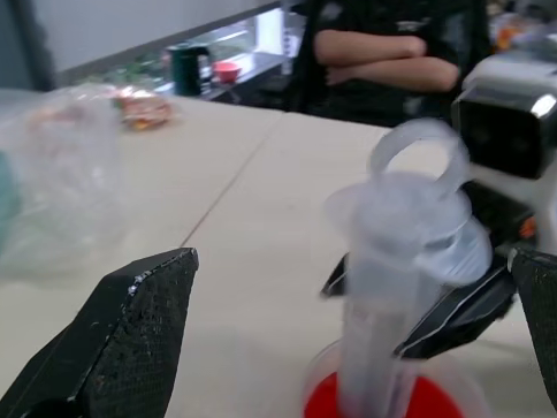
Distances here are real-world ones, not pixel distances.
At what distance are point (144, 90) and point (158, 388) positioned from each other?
2.328 ft

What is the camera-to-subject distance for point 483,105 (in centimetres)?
18.9

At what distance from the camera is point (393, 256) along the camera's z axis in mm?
137

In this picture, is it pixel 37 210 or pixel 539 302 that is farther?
pixel 37 210

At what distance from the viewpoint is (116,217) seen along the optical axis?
18.89 inches

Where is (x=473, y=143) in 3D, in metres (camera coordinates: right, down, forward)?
(0.089, -0.030, 0.205)

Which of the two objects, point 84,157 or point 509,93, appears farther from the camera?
point 84,157

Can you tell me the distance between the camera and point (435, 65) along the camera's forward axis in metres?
1.027

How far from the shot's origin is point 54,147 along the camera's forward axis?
0.488 metres

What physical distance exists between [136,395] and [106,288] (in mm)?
18

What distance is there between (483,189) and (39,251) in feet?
1.265

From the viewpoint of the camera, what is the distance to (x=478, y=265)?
16.0 cm

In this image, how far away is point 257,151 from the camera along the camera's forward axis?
638mm

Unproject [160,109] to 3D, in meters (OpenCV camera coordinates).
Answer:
(-0.175, -0.146, 0.696)

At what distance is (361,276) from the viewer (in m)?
0.145

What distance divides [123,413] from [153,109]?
66.8 centimetres

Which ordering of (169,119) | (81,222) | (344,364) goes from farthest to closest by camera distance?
(169,119) → (81,222) → (344,364)

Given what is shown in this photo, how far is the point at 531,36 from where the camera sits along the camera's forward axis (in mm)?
1333

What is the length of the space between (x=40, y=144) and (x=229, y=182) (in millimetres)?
202

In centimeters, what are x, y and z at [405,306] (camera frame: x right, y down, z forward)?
(4.2, 3.2, 14.6)

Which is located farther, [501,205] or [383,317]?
[501,205]

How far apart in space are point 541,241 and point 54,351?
8.50 inches

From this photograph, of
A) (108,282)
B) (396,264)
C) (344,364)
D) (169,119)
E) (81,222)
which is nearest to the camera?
(108,282)
